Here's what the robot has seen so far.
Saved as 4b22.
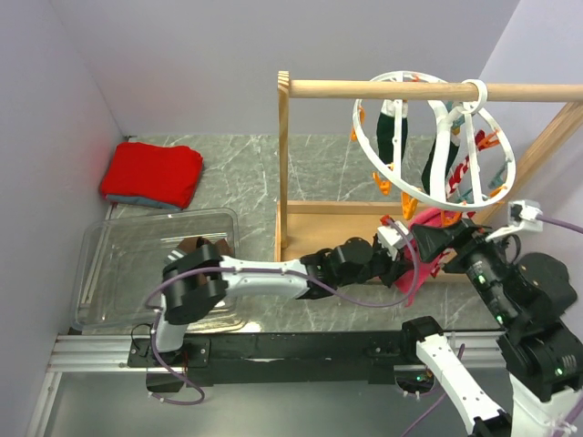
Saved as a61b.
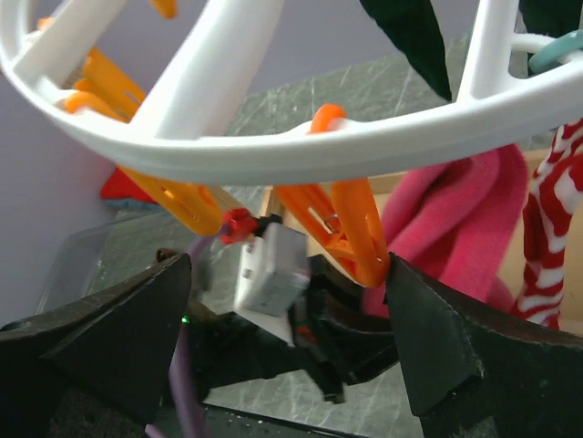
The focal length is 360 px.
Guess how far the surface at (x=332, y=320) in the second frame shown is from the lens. 235 millimetres
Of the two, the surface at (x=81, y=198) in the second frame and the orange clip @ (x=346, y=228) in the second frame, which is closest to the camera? the orange clip @ (x=346, y=228) in the second frame
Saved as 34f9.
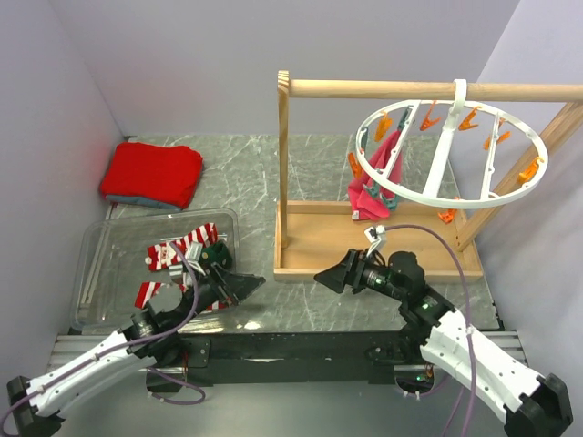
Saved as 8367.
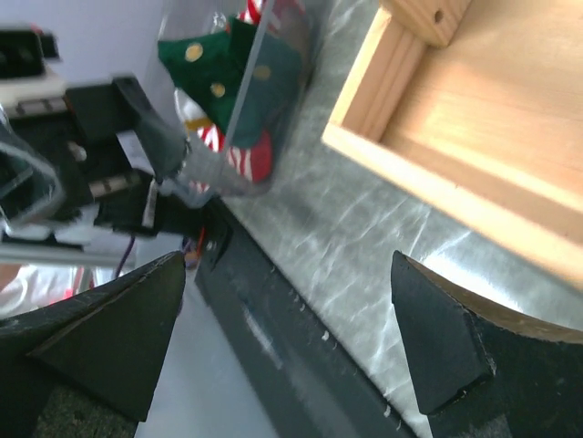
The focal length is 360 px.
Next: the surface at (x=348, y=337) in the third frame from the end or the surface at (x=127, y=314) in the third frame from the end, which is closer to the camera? the surface at (x=127, y=314) in the third frame from the end
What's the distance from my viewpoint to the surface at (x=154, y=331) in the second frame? 113 millimetres
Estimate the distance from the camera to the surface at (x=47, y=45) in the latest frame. 297 millimetres
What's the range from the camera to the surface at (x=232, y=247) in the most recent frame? 466 millimetres
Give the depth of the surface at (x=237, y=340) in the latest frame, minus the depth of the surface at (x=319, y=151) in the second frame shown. 341 millimetres
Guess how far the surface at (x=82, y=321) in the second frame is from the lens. 80 millimetres
